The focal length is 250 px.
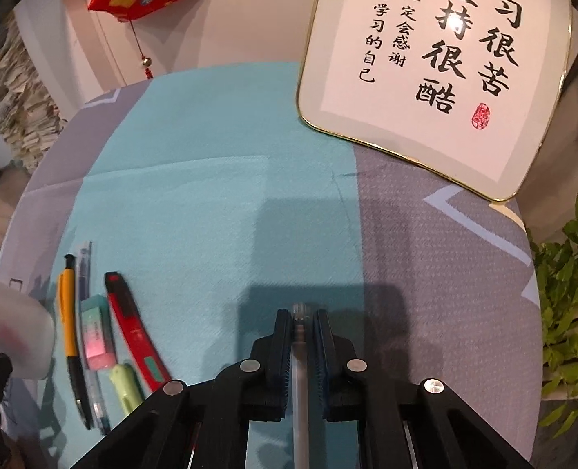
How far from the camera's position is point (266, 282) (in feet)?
0.446

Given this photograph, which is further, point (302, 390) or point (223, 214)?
point (223, 214)

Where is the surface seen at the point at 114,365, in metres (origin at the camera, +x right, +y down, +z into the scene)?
(-0.108, 0.077, 0.111)

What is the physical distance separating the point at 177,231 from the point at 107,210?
7.9cm

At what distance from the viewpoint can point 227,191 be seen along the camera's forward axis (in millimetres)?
165

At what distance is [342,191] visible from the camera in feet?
0.526

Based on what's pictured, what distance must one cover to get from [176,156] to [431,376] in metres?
0.236

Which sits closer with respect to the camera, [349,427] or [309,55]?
[349,427]

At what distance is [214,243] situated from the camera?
0.148m

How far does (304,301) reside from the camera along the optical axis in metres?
0.130

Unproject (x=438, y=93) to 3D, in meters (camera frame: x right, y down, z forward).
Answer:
(0.101, -0.100, 0.131)

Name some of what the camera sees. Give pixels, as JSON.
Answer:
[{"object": "clear pen", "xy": [300, 365]}, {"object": "yellow pen", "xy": [68, 321]}]

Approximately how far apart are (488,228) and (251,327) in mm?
178

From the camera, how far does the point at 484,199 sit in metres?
0.155

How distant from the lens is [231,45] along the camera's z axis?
39.8cm

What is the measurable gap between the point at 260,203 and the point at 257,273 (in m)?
0.046

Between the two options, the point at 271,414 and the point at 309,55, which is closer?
the point at 271,414

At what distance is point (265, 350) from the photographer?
0.089 m
